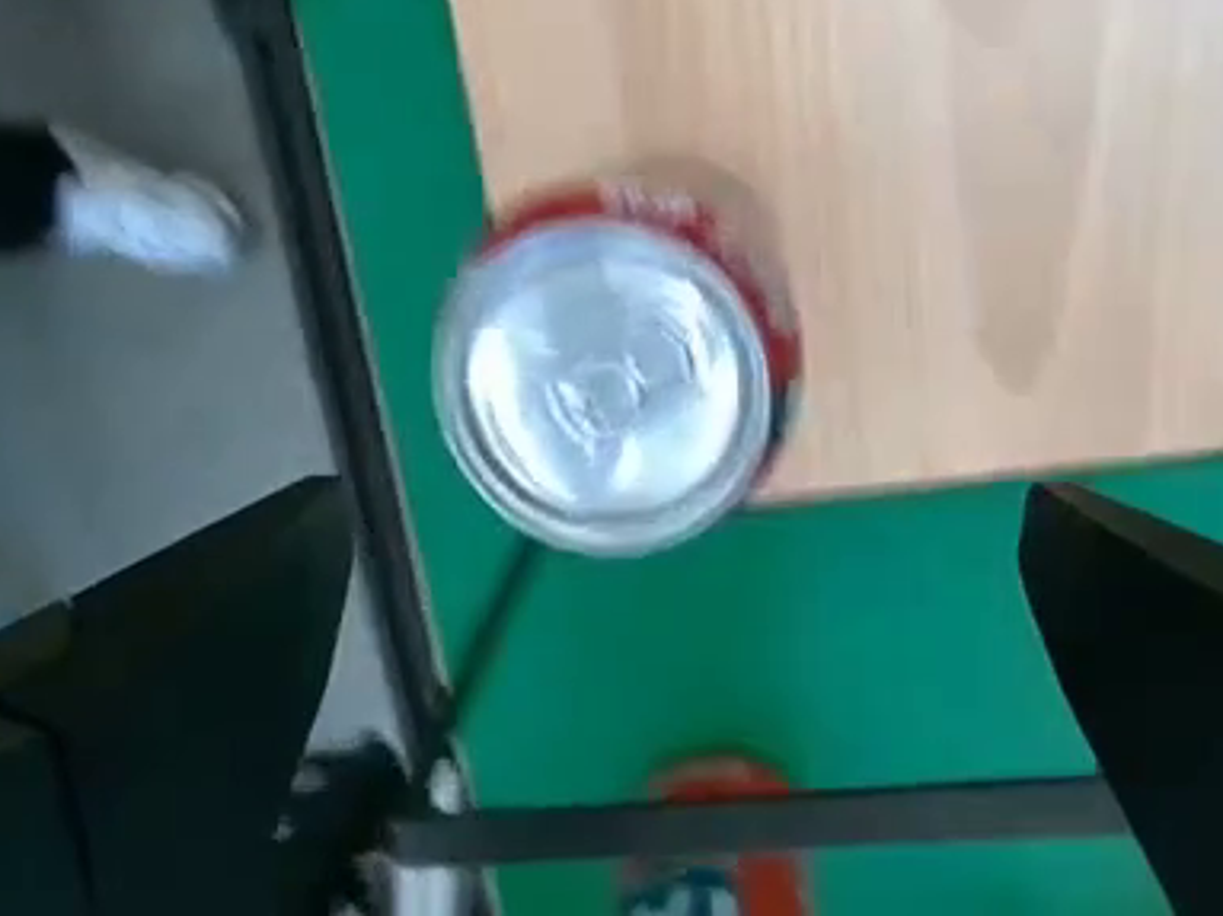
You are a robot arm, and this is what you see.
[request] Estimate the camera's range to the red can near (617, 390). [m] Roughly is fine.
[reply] Roughly 0.17 metres.
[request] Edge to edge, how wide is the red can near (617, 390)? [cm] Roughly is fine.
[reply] Somewhere near 6 centimetres.
